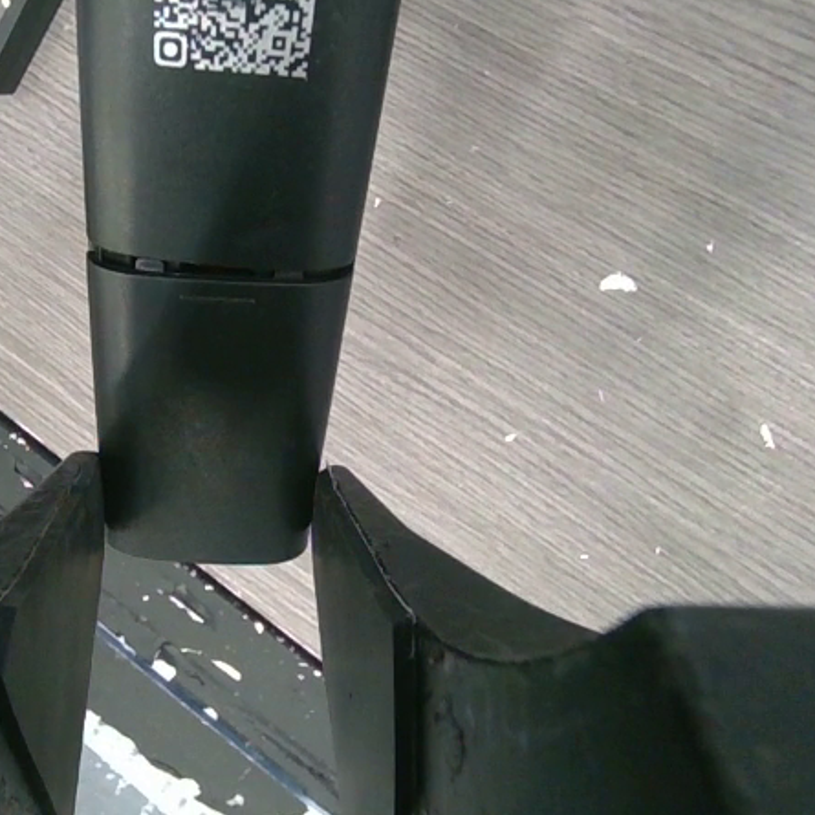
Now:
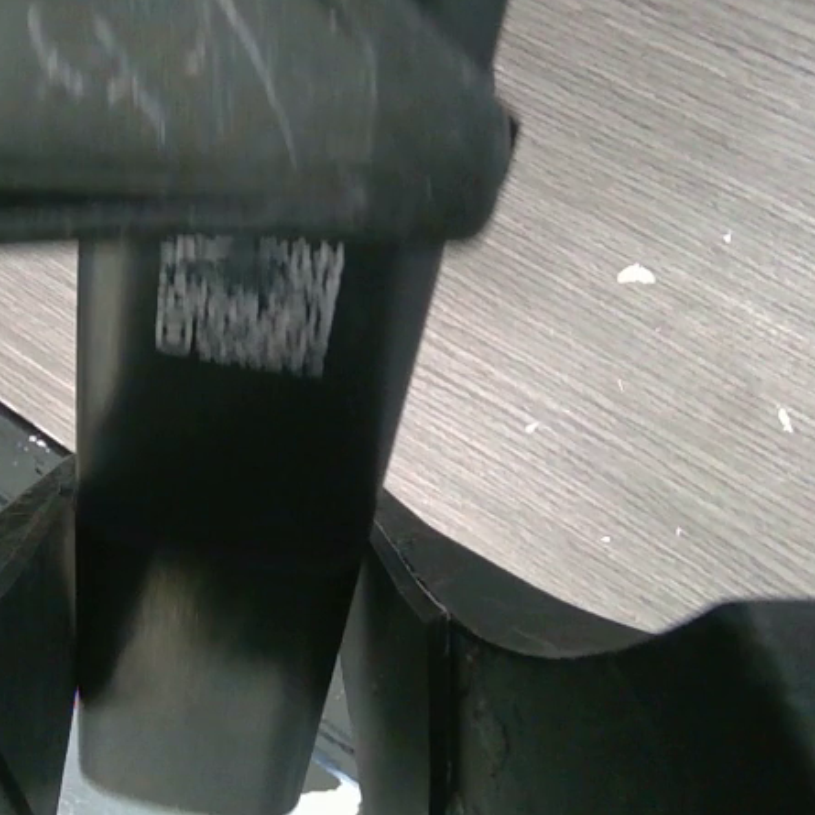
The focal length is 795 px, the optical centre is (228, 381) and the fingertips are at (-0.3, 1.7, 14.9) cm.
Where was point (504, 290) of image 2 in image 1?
[486, 295]
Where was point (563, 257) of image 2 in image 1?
[545, 263]
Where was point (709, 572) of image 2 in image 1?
[689, 594]
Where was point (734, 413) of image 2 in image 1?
[716, 428]
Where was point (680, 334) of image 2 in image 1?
[661, 344]
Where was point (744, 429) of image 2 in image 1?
[725, 444]
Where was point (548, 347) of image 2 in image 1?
[529, 354]
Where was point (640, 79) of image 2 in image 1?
[624, 86]
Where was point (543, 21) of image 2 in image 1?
[529, 26]
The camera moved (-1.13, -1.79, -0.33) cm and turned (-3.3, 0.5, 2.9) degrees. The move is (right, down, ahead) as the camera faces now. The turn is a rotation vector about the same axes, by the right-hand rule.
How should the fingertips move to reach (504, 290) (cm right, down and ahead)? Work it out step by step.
Same point in image 1: (486, 295)
Lens distortion: small
With the camera's turn undone = (486, 295) rotated by (3.3, -0.5, -2.9) degrees = (475, 236)
Parallax in y = 236 - 290 = -54 px
Pixels from centre = 236 - 381 = -145 px
Depth = (focal length * move down - pixels from centre * move ahead) / parallax = (795 * (-1.79) - (-145) * (-0.33)) / (-54) = (-1423.05 - 47.85) / (-54) = -1470.9 / (-54) = 27.2 cm
Right of the camera = (x - centre x) * depth / focal length = (504 - 228) * 27.2 / 795 = 9.4 cm
Down from the camera = (y - centre y) * depth / focal length = (290 - 381) * 27.2 / 795 = -3.1 cm
From the fingertips = (right, down, depth) - fingertips = (9.4, -3.1, 27.2) - (-0.3, 1.7, 14.9) = (9.7, -4.8, 12.3) cm
Would closing now pinch that exact spot? no
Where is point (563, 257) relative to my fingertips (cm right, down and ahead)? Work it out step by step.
Same point in image 1: (545, 263)
Lens distortion: small
With the camera's turn undone = (545, 263) rotated by (3.3, -0.5, -2.9) degrees = (533, 200)
Parallax in y = 200 - 257 = -57 px
Pixels from centre = 200 - 381 = -181 px
Depth = (focal length * move down - pixels from centre * move ahead) / parallax = (795 * (-1.79) - (-181) * (-0.33)) / (-57) = (-1423.05 - 59.73) / (-57) = -1482.78 / (-57) = 26.0 cm
Right of the camera = (x - centre x) * depth / focal length = (563 - 228) * 26.0 / 795 = 11.0 cm
Down from the camera = (y - centre y) * depth / focal length = (257 - 381) * 26.0 / 795 = -4.1 cm
From the fingertips = (right, down, depth) - fingertips = (11.0, -4.1, 26.0) - (-0.3, 1.7, 14.9) = (11.3, -5.8, 11.1) cm
Would closing now pinch that exact spot? no
